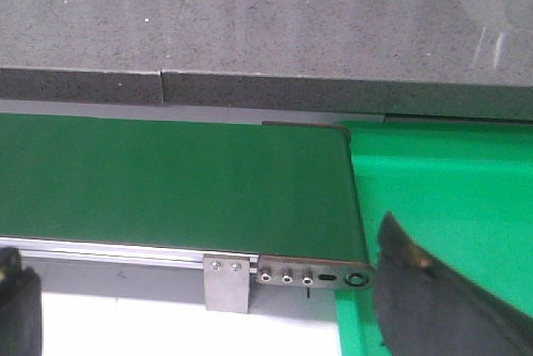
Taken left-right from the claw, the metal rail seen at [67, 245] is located ten centimetres left.
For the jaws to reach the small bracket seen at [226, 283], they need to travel two centimetres right, seventeen centimetres down and twenty-three centimetres forward.
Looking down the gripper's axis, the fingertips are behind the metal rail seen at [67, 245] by twenty-four centimetres.
